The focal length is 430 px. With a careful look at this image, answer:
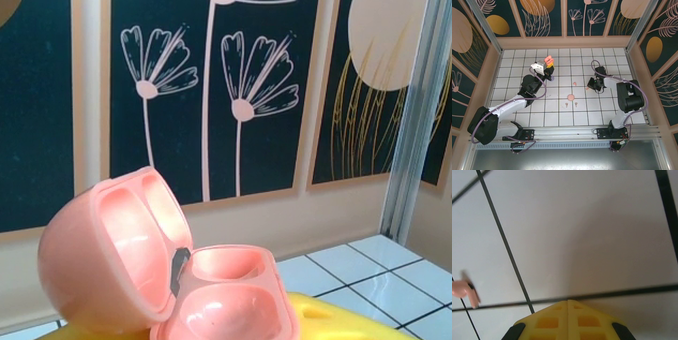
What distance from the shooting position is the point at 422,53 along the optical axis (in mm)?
764

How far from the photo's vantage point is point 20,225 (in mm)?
496

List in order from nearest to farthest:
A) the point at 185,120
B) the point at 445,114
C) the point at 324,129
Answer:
the point at 185,120 < the point at 324,129 < the point at 445,114

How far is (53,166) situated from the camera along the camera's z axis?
1.622ft

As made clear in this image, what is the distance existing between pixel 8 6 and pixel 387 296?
616 mm

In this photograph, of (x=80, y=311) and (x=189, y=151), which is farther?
(x=189, y=151)

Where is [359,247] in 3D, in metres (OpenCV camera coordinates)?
(0.242, 0.139, 0.771)

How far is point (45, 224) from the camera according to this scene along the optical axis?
0.511 m

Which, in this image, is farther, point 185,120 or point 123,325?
point 185,120

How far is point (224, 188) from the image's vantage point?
63.5cm

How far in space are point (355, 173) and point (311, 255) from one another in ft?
0.580

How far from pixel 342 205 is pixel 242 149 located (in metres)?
0.270

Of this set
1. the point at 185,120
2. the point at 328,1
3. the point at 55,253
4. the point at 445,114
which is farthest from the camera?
the point at 445,114

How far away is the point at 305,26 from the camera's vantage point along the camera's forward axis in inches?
24.28

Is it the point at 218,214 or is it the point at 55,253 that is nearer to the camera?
the point at 55,253

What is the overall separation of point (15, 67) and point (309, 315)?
0.449 meters

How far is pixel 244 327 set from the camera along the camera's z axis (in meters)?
0.070

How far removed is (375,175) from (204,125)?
0.401 meters

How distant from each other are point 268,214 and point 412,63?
0.391 metres

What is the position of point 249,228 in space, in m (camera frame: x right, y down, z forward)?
(0.037, 0.093, 0.687)

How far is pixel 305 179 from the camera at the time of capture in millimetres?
720

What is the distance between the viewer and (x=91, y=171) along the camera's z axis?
0.520 m

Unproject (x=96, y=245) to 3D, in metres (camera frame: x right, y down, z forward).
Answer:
(-0.019, 0.011, 0.064)
